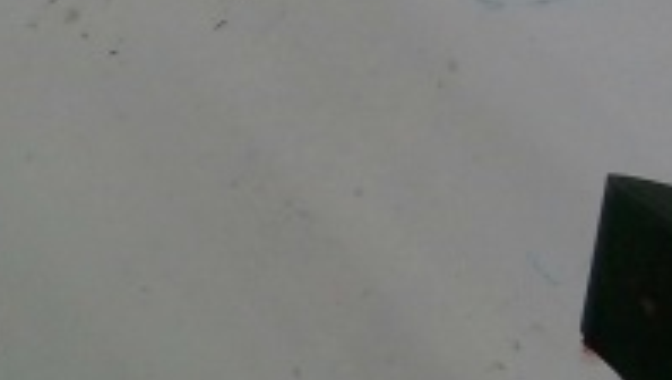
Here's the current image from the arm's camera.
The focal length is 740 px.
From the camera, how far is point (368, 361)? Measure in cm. 24
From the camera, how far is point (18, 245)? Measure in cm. 24
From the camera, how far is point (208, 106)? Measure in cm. 25
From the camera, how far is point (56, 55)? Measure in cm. 25
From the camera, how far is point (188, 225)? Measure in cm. 24
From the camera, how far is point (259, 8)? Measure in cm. 26
